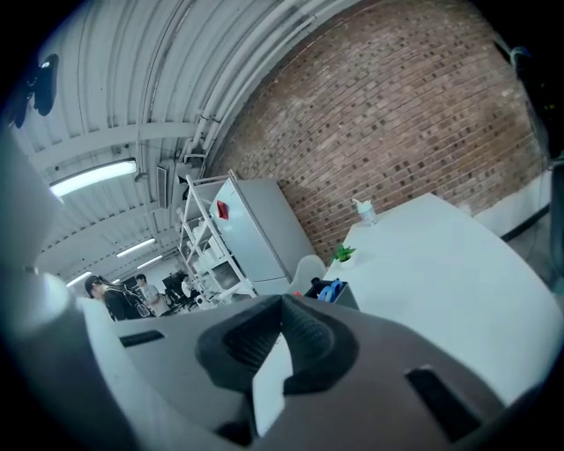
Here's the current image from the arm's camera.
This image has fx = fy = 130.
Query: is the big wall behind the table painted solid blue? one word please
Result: no
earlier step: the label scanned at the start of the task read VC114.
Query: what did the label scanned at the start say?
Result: it read VC114
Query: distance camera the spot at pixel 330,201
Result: about 3.8 ft
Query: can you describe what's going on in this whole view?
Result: it's a tilted fisheye view of a workspace with a brick wall, a corrugated white ceiling and long strip lights. a white table holds a pump bottle, a small green plant and a dark box with blue things in it, with a fridge-like cabinet and shelving beyond. a few people are in the background at the left, and the dark gripper fills the lower part of the view.
